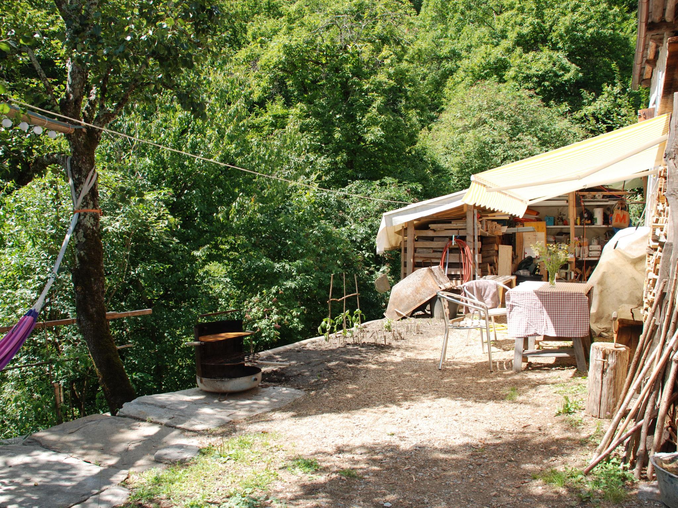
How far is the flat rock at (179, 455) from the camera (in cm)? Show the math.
Opposite edges: (153, 457), (199, 449)
Actual span: about 34.1 cm
Span in pixels = sqrt((199 - 153)^2 + (457 - 449)^2) = 47 px
Focal length: about 500 px
Distance = focal length * actual span / span in pixels = 500 * 34.1 / 47 = 362.8 cm
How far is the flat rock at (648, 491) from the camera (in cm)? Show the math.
Opposite edges: (636, 492), (660, 492)
Actual span: about 12.0 cm
Span in pixels = 660 - 636 = 24 px
Distance = focal length * actual span / span in pixels = 500 * 12.0 / 24 = 250.0 cm
